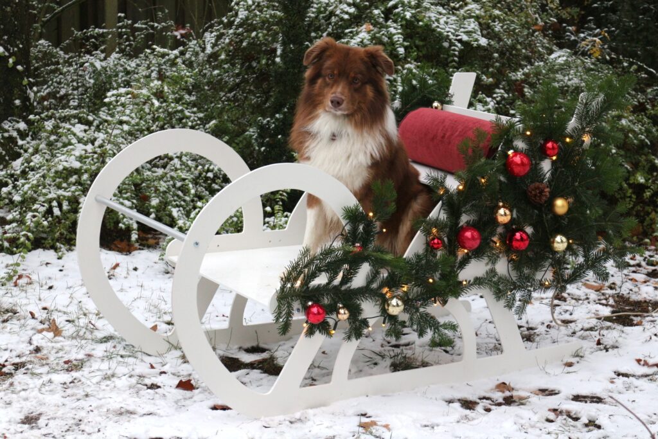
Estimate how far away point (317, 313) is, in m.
2.635
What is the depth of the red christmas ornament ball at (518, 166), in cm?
289.5
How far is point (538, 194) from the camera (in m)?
2.947
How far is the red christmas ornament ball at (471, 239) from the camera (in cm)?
286.7
